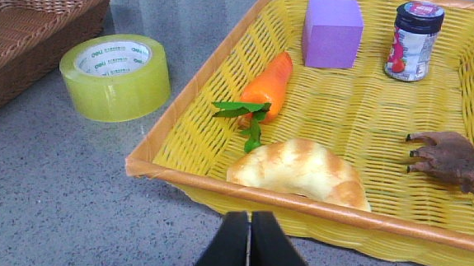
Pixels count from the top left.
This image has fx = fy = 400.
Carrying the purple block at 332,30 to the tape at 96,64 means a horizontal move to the left in the frame.
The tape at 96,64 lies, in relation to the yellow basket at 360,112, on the left side of it in the image.
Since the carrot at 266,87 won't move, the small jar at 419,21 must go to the left in the image to meet it.
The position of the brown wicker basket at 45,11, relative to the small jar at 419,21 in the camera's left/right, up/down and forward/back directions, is 47.9 cm left, 7.0 cm up and 18.5 cm forward.
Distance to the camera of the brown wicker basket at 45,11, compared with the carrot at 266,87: farther.
